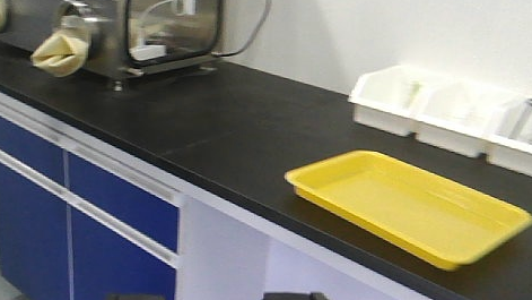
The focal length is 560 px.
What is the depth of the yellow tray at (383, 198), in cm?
89.9
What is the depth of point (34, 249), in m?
1.61
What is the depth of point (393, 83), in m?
1.46
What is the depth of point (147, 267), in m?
1.27
